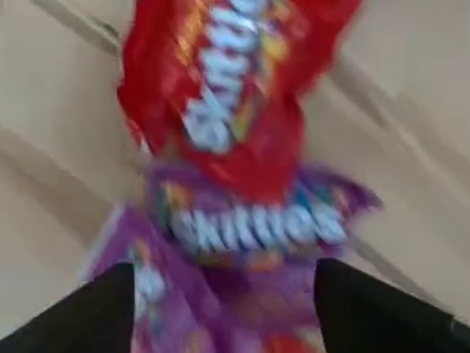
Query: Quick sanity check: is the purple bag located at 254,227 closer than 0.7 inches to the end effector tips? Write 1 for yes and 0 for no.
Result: 0
